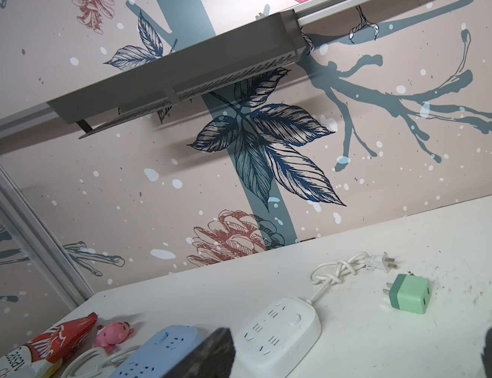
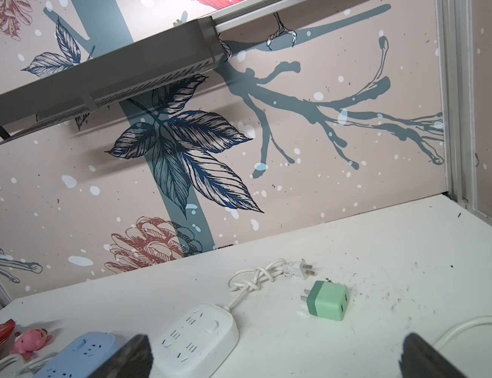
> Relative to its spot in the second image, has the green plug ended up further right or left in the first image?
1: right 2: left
1
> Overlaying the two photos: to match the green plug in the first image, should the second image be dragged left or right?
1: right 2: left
1
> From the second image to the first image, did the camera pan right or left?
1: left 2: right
1
